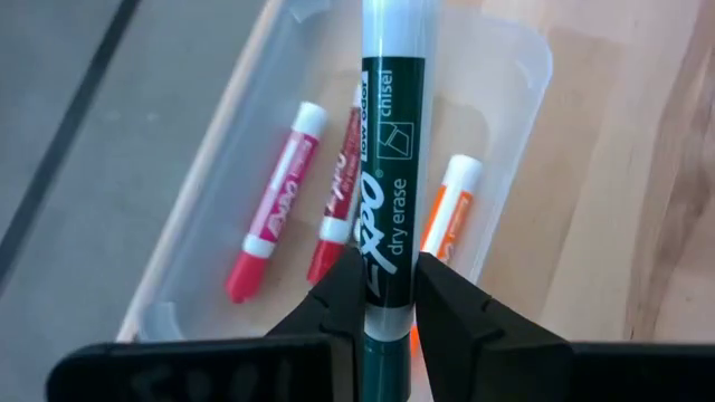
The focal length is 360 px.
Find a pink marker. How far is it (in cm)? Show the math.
Position in the image: (298, 151)
Endpoints: (236, 301), (316, 106)
Size in the image = √((316 − 236)² + (301 − 106)²) = 211 px
True size ≈ 12.4 cm
Depth = focal length × true size / size in the image = 360 × 12.4 / 211 = 21.2 cm
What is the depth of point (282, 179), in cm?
21.2
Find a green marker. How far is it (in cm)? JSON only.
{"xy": [398, 20], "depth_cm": 7.7}
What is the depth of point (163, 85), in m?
0.262
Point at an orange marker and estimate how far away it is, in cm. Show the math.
Position in the image: (455, 194)
Endpoints: (435, 202), (467, 213)
Size in the image = √((467 − 435)² + (213 − 202)²) = 34 px
True size ≈ 1.9 cm
Depth = focal length × true size / size in the image = 360 × 1.9 / 34 = 20.1 cm
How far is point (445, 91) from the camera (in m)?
0.224
